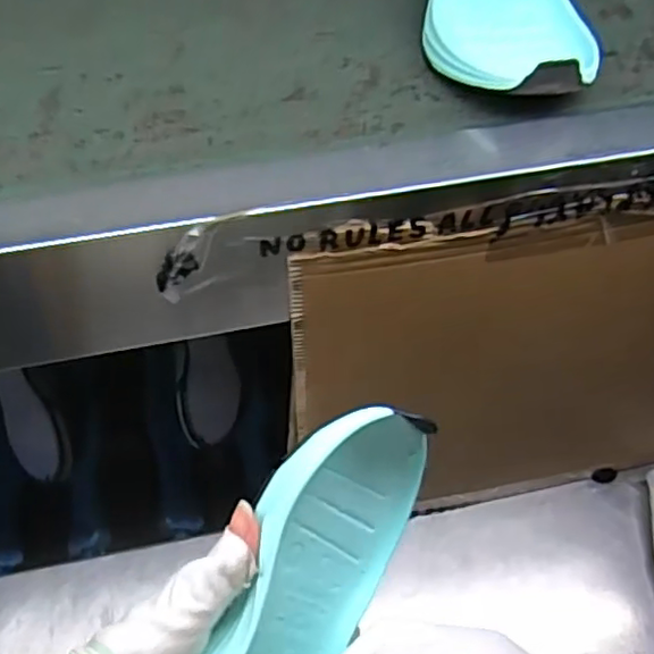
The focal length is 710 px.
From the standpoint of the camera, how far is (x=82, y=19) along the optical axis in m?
0.46

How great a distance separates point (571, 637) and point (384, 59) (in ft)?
1.70

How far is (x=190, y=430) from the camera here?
777 mm

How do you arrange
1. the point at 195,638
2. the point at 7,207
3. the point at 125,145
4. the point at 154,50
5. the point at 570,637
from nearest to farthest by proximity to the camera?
the point at 195,638
the point at 7,207
the point at 125,145
the point at 154,50
the point at 570,637

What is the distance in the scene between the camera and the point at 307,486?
328 millimetres

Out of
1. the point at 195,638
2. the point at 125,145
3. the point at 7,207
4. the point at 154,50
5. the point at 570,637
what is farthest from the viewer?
the point at 570,637

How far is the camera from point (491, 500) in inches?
27.81

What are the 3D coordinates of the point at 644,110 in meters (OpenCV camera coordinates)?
(0.178, -0.120, 0.423)

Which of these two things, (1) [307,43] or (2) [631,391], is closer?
(1) [307,43]

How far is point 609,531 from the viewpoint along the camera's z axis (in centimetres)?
69.5

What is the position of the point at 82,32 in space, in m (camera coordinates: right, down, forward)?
(-0.154, -0.182, 0.451)

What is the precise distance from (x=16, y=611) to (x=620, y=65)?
0.64 m

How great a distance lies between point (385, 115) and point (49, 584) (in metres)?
0.51

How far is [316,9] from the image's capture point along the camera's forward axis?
1.543ft

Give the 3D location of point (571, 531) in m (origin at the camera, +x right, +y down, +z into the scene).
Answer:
(0.238, 0.202, 0.692)

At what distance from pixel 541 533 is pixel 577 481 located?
69mm

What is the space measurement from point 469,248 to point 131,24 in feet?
0.84

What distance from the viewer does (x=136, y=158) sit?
0.39m

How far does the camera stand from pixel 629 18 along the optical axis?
0.48 metres

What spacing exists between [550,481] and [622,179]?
1.279 ft

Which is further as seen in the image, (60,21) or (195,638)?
(60,21)

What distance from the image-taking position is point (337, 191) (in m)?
0.37

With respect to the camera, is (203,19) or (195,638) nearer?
(195,638)
